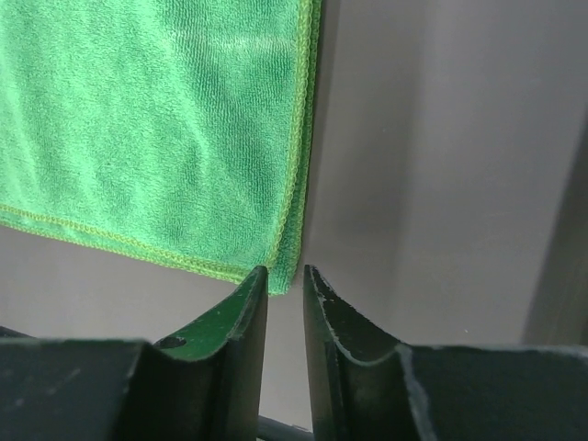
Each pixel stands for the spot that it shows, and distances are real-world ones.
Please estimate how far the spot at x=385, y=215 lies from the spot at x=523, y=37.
Looks like 7.6 cm.
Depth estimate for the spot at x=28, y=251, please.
Its depth is about 23.9 cm.
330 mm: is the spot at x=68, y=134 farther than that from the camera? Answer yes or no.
no
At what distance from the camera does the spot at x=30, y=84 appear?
I'd say 18.9 cm.
